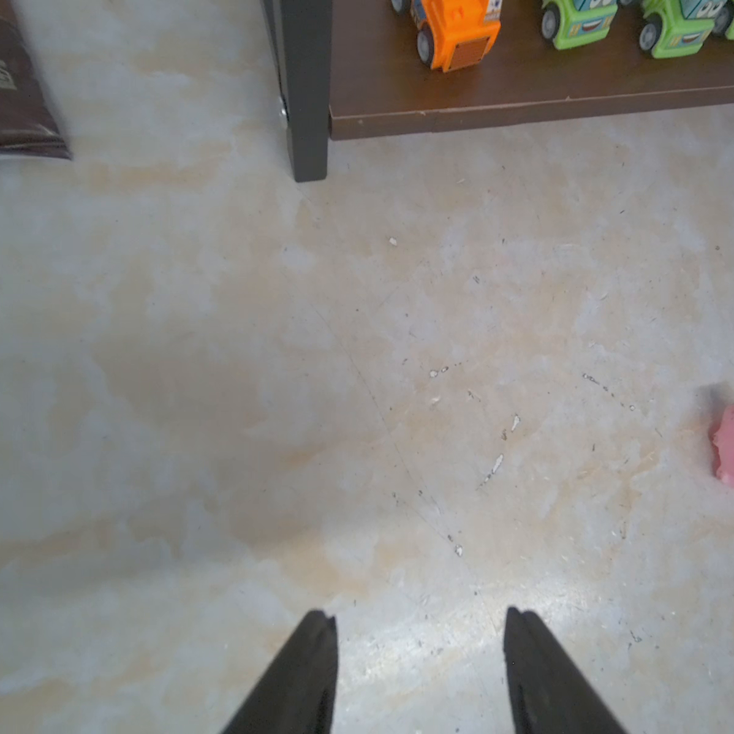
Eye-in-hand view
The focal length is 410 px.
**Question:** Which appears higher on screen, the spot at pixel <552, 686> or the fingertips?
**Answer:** The fingertips.

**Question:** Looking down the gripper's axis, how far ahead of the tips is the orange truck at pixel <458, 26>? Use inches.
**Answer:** Approx. 5.1in.

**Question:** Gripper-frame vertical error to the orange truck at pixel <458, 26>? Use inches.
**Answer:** Up: 5.1in.

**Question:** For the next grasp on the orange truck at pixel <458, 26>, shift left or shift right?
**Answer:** Right.

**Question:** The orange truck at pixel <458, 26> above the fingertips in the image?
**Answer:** Yes.

